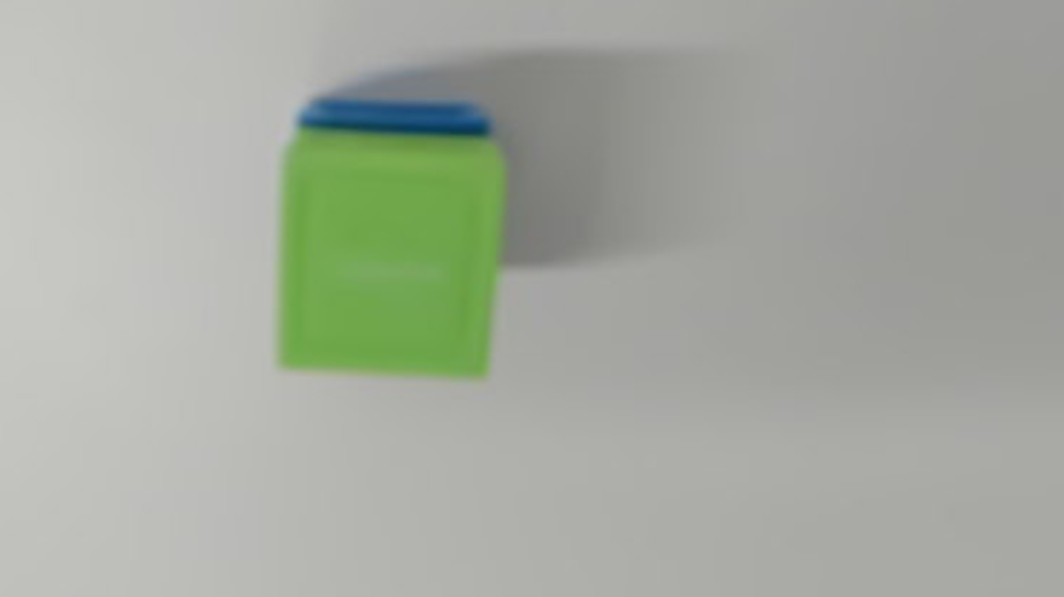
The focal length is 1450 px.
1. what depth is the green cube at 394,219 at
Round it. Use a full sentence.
The distance between the lens and the green cube at 394,219 is 14 inches.
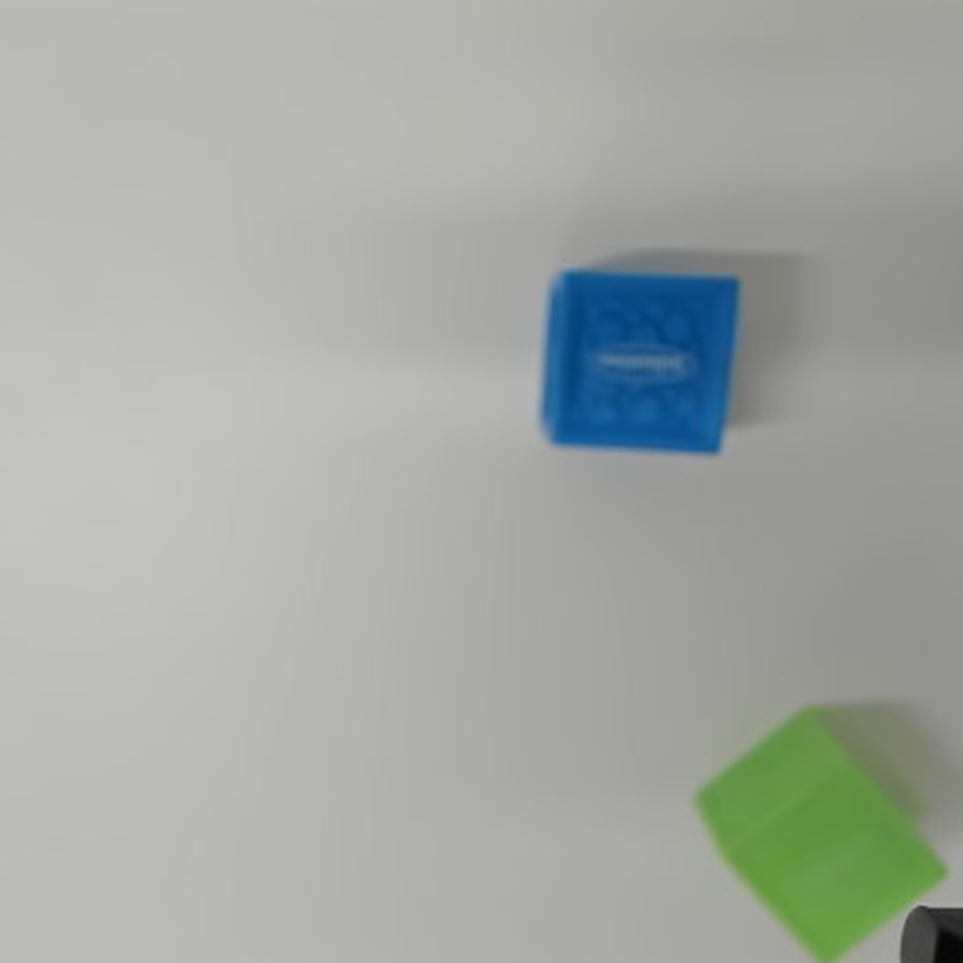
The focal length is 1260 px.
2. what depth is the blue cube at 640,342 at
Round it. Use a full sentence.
The distance between the lens and the blue cube at 640,342 is 15 inches.
